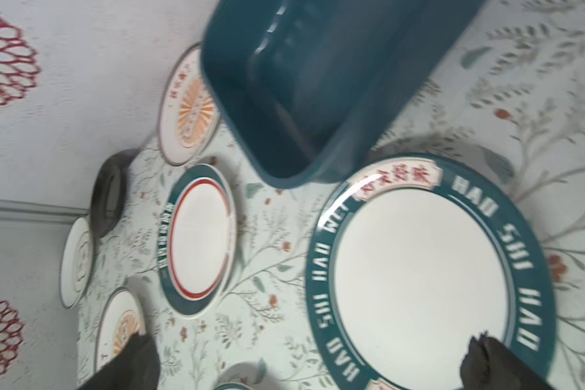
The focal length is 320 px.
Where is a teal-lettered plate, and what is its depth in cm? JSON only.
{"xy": [425, 265], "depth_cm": 24.0}
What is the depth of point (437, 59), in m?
0.246
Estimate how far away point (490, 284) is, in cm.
21.1
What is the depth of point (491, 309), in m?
0.209
